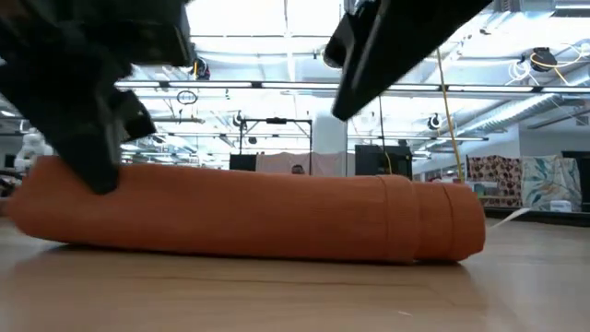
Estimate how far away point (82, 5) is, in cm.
18.0
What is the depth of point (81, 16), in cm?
17.8
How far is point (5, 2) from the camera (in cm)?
13.9
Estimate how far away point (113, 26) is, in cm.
19.7
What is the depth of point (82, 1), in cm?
18.1
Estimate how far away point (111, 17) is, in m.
0.189
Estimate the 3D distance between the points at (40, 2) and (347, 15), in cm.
18.5
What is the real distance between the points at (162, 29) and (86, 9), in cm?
4.2
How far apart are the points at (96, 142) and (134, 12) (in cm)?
8.7
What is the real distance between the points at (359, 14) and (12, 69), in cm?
20.9
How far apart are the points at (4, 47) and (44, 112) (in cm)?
5.1
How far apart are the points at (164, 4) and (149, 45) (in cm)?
3.3
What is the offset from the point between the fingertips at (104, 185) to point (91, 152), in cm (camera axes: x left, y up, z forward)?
0.4, 1.9, -0.5
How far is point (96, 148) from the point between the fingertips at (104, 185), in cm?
2.2
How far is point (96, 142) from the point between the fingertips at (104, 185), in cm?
2.5
